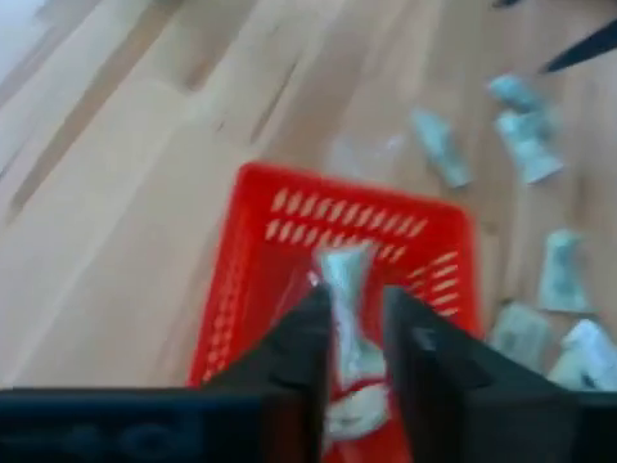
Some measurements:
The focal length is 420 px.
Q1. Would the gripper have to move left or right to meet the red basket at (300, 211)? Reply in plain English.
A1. left

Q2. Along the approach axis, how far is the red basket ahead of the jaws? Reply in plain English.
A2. 4 inches in the pointing direction.

